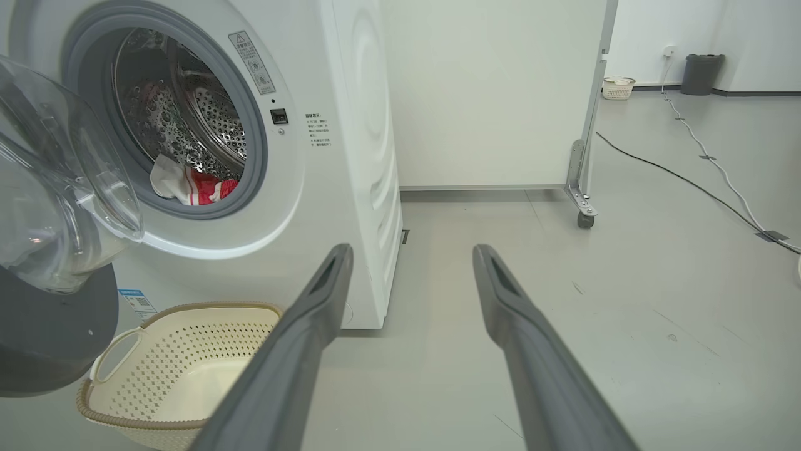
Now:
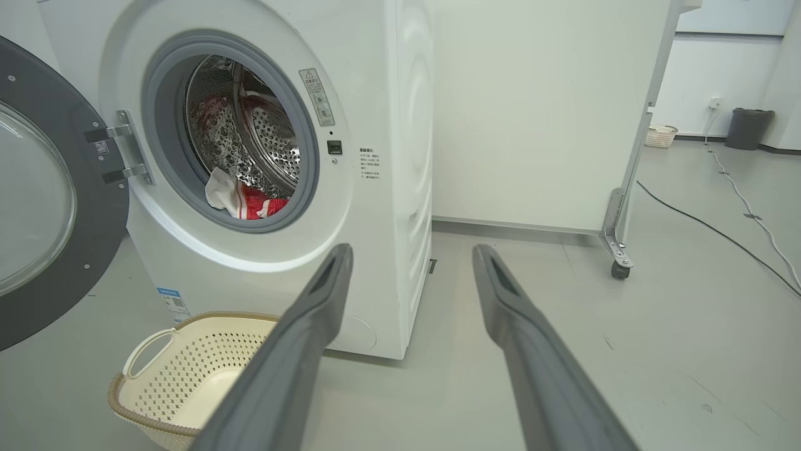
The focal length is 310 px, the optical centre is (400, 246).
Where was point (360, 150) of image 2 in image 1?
[306, 116]
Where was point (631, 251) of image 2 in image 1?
[594, 201]
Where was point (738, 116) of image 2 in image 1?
[691, 63]
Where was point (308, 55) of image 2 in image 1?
[236, 16]
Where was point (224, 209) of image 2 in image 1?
[173, 197]
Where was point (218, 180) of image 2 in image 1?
[163, 167]
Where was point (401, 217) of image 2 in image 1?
[361, 186]
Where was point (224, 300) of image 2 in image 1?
[191, 293]
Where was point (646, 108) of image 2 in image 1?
[599, 55]
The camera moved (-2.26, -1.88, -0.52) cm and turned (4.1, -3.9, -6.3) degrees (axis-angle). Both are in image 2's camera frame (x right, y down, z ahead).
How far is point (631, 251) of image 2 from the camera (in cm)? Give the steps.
In image 1: (594, 201)
Lens distortion: small
Without the rotation = (594, 201) rotated by (-4.1, 3.9, 6.3) degrees = (626, 245)
Shift in y = 245 - 251 = -6 px, too small to triangulate
Depth by eye ≈ 108.9 cm
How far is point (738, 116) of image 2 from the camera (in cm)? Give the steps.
In image 1: (691, 63)
Lens distortion: too large to triangulate
Depth by eye ≈ 217.6 cm
